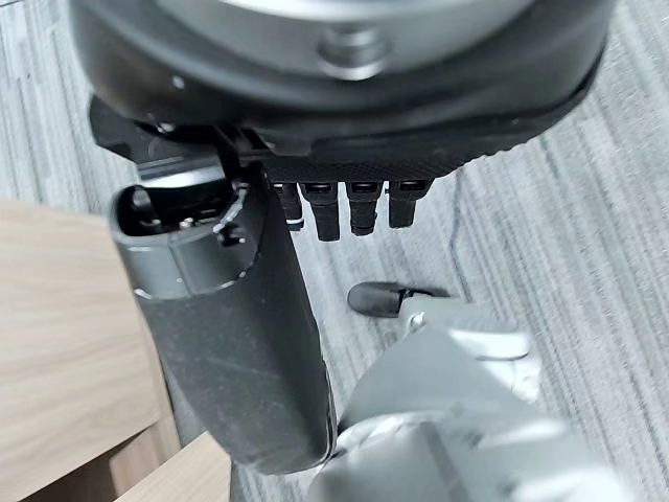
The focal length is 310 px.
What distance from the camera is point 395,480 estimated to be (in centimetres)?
10.9

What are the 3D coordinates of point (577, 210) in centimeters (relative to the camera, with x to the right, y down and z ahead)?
(38.0, -8.0, 49.3)

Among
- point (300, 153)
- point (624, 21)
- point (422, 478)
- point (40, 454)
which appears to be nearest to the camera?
point (300, 153)

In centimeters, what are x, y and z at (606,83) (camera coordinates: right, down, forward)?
(41.4, -27.2, 47.6)

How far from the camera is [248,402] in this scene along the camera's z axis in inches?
3.01

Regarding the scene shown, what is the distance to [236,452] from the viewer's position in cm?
9.5

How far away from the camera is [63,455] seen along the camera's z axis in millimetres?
356

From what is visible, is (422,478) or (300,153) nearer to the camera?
(300,153)

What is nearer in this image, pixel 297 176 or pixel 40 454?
pixel 297 176

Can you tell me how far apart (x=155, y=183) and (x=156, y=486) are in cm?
49.4

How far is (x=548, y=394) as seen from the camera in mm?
499

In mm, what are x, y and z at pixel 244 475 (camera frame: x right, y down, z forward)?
(-146, 345, 512)

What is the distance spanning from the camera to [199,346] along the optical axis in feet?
0.208

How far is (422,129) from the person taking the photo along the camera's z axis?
0.056m

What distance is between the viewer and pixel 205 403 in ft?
0.247

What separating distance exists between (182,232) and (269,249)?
16 millimetres

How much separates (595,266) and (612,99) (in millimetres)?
253

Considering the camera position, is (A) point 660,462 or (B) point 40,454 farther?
(A) point 660,462

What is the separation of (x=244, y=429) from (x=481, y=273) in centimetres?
50.9

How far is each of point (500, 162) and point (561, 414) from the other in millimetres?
411

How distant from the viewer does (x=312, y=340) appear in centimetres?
8.0

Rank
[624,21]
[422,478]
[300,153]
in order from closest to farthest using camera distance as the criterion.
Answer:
[300,153]
[422,478]
[624,21]

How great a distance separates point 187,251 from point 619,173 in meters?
0.640
